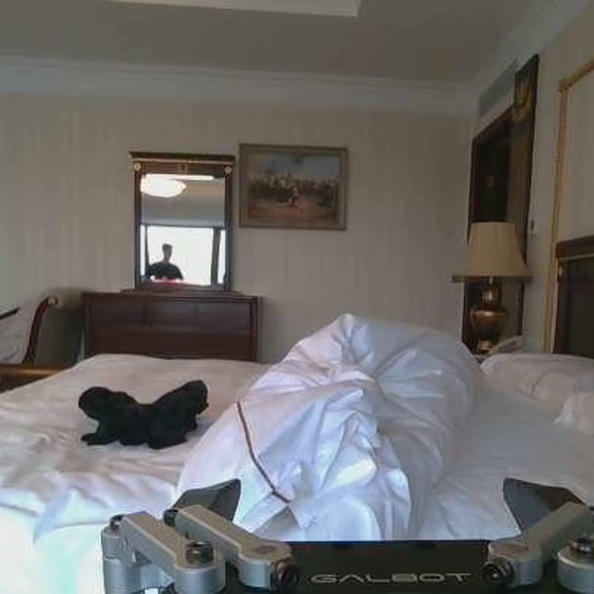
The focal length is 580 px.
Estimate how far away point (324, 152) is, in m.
4.286
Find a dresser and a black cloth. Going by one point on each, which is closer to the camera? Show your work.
Dresser: at (168, 325), depth: about 387.1 cm
Black cloth: at (132, 423), depth: about 115.5 cm
Comparison: 115.5 < 387.1
Closer to the camera: black cloth
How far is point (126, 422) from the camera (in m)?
1.156
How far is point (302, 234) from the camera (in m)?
4.351
